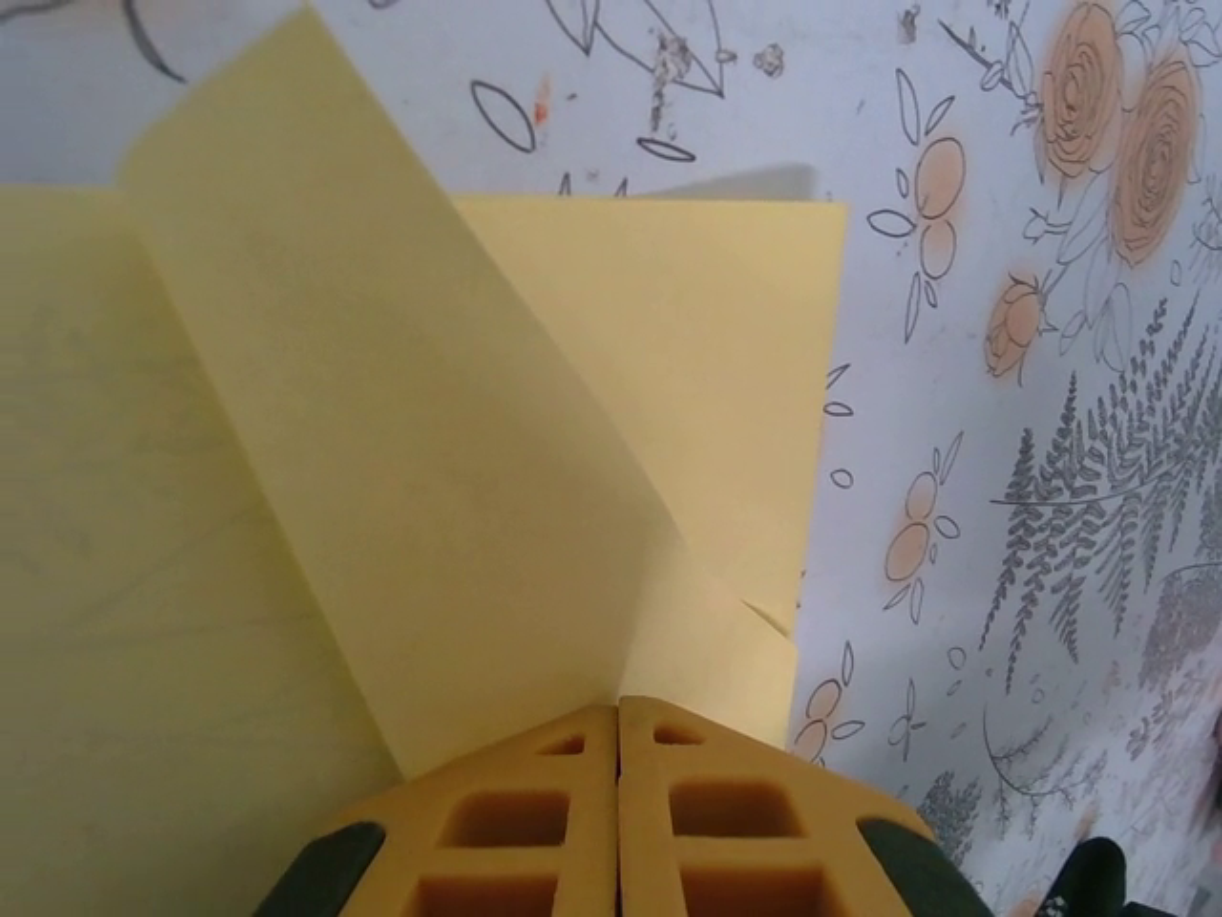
[request] How wide is the paper at 503,572 from the gripper's point of view? Use centimeters. Answer in JSON.
[reply] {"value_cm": 2.9}
[request] What's the physical length of the paper at 503,572? Use centimeters. Answer in JSON.
[reply] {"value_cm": 6.8}
